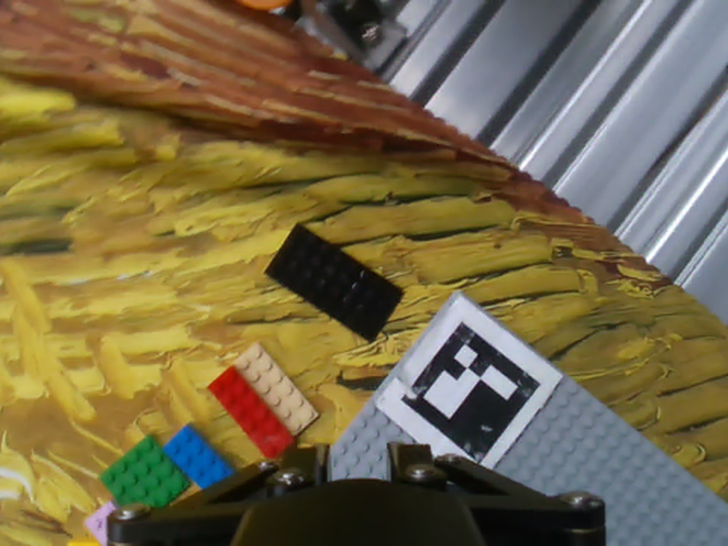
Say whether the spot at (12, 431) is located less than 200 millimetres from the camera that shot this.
No

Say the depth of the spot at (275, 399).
Somewhere near 336 millimetres.

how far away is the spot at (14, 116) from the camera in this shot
It's about 325 millimetres away.

